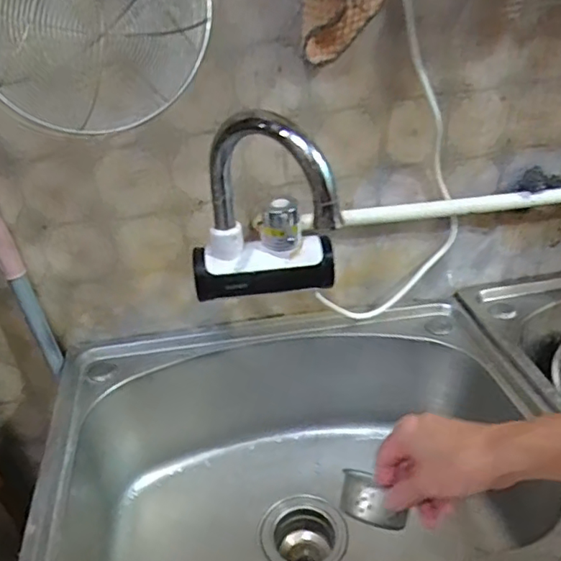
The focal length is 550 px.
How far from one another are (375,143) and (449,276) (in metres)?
0.248

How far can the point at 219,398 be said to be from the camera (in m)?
0.806

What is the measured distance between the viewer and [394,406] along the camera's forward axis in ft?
2.740

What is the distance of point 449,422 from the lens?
466 mm

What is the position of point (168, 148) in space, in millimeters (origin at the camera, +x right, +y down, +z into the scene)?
(-126, -148, 624)

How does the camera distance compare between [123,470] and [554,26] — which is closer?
[554,26]

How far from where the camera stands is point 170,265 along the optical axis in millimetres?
704

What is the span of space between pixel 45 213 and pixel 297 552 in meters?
0.557

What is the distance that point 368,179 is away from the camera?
692 mm

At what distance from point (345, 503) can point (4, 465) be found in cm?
52.3

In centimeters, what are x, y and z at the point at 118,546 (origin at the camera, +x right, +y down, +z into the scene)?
(-20.9, 34.3, 71.4)

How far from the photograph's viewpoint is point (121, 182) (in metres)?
0.613

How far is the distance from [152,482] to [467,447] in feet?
1.627

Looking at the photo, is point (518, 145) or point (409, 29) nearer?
point (409, 29)

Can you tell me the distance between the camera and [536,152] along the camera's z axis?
0.719m

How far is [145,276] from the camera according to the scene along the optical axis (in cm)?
69.9

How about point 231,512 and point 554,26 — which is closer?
point 554,26

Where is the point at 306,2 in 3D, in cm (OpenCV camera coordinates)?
(2.6, -27.5, 54.8)

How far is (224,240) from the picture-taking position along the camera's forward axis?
1.871ft

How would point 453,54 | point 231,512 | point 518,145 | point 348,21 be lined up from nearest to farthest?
point 348,21 → point 453,54 → point 518,145 → point 231,512

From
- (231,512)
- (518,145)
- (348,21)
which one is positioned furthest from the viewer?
(231,512)

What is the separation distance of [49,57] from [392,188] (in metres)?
0.416

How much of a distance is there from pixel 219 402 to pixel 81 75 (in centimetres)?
47.3
